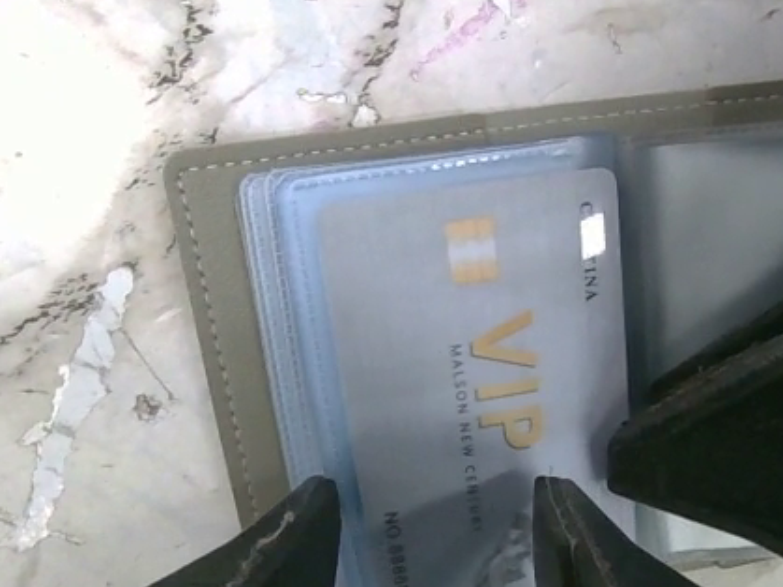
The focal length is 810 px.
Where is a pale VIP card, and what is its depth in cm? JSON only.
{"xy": [473, 266], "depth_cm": 14.5}
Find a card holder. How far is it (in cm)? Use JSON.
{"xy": [765, 169], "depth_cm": 15.0}
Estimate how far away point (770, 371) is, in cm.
12.6
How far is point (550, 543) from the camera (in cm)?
12.1
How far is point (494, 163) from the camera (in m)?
0.14
